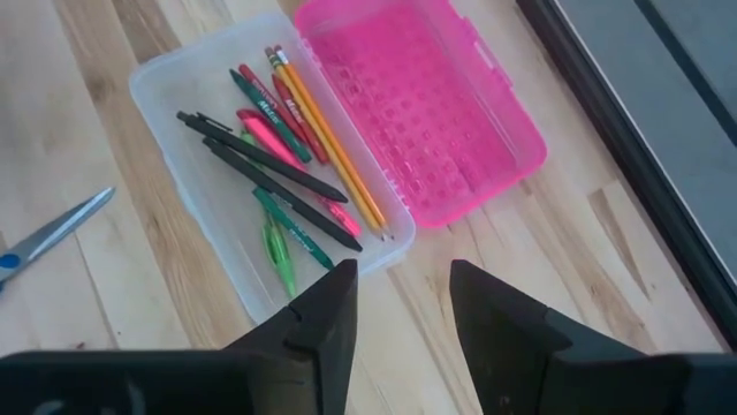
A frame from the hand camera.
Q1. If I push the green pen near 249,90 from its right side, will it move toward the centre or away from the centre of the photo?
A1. away from the centre

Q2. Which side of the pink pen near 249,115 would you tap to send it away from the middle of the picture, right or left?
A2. right

